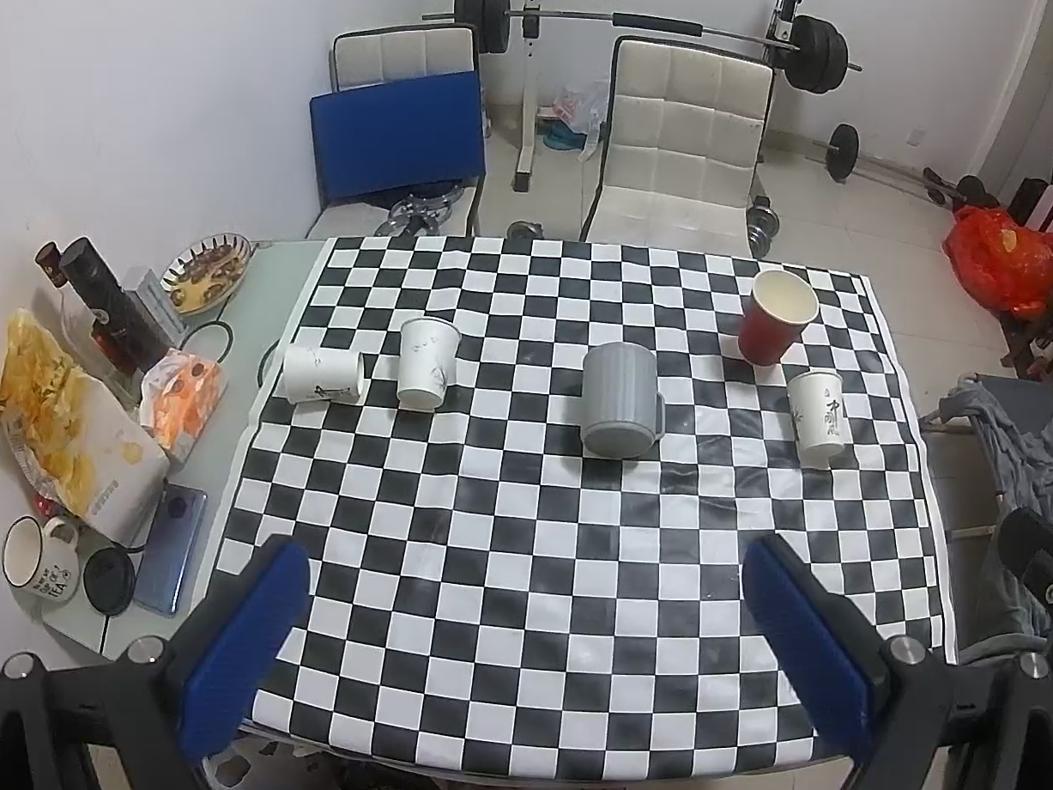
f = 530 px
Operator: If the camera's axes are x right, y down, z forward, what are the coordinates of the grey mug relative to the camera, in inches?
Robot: [3.9, 0.8, 22.2]
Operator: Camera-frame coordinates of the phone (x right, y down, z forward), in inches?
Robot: [-16.6, 8.2, 19.4]
